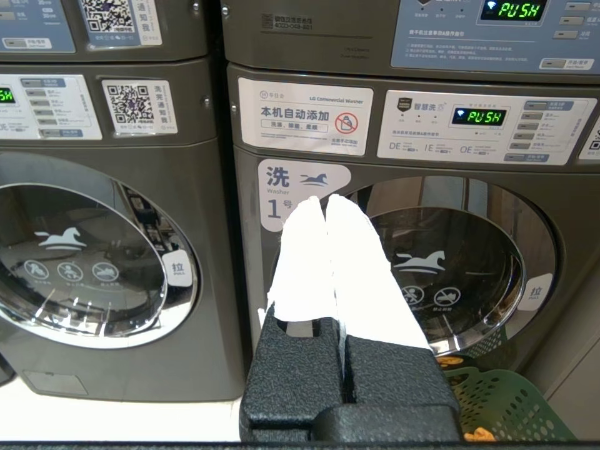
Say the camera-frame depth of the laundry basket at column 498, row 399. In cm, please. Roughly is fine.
103 centimetres

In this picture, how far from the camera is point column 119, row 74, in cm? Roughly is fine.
58 centimetres

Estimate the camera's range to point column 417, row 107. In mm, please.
565 millimetres

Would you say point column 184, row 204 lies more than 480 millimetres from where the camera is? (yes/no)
yes

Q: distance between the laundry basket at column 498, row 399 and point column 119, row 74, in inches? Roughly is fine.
43 inches

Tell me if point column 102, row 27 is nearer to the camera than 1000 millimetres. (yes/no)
yes

